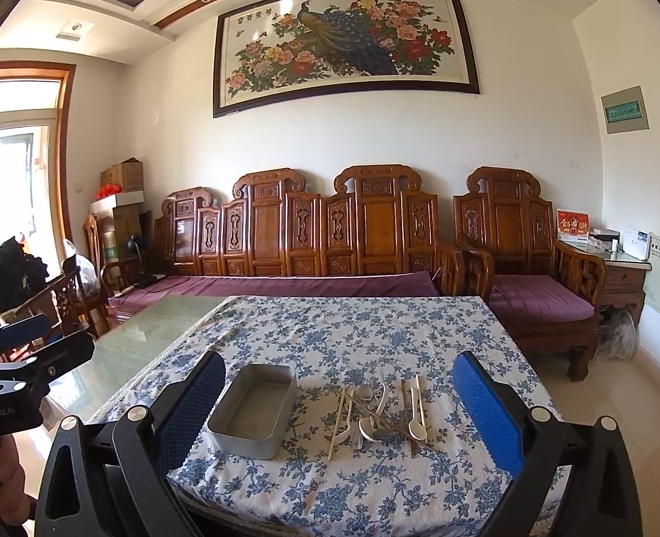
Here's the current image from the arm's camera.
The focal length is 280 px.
**Depth of the surface at (361,299) from the viewer?
A. 0.1 m
B. 0.5 m
C. 0.2 m
D. 1.0 m**
D

**How far is the surface at (395,204) from where the picture was taken?
A. 0.9 m
B. 2.9 m
C. 1.6 m
D. 0.5 m**
C

**The surface at (527,174) is how far from the camera?
A. 2.6 m
B. 1.4 m**
B

**Please tell me the depth of the surface at (326,282) as seen from the camera.
A. 0.4 m
B. 1.6 m
C. 2.9 m
D. 0.8 m**
B

**How far away does the surface at (369,152) sit from the point where this was shot?
A. 1.6 m
B. 0.8 m
C. 6.5 m
D. 3.2 m**
A

**Distance, the surface at (326,282) to the surface at (527,174)?
A. 3.1 m
B. 1.4 m**
B

**Measured from the camera, is the surface at (413,508) farther than the surface at (121,247)?
A. No
B. Yes**
A

